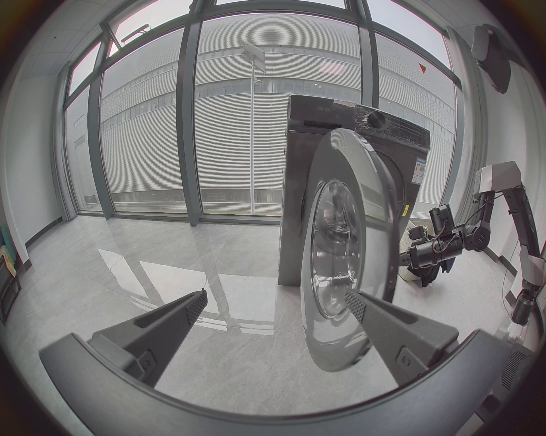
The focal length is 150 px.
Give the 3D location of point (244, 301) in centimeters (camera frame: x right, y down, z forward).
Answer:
(-13.9, 40.8, 65.8)

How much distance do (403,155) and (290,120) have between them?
1.442 ft

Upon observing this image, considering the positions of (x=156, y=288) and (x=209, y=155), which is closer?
(x=156, y=288)

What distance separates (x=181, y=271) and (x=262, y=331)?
0.604m

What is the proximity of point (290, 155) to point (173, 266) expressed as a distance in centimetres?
93.9

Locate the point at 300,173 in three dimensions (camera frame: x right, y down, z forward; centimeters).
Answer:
(9.3, -15.1, 48.6)

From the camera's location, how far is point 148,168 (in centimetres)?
117.6

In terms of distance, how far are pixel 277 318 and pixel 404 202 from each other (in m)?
0.748

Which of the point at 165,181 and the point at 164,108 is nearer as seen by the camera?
the point at 164,108

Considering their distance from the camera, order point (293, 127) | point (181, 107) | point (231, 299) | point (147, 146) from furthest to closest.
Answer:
point (147, 146), point (181, 107), point (231, 299), point (293, 127)

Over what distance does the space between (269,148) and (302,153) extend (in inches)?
30.59

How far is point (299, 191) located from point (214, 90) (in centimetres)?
117.2

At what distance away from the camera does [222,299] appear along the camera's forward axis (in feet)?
2.159

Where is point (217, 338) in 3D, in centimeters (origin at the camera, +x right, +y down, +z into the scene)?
(-22.3, 49.3, 47.8)

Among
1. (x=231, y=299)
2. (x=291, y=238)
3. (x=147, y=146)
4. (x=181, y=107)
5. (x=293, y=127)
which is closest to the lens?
(x=293, y=127)

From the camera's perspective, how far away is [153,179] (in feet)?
4.029

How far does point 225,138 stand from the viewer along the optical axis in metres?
1.104

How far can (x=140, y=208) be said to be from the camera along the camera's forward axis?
137.9cm

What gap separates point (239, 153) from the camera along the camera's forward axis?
115.9 cm

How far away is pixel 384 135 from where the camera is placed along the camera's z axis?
0.387 metres

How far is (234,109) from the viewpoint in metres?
0.994

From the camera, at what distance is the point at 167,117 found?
974 mm

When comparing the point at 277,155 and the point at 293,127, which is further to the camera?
the point at 277,155
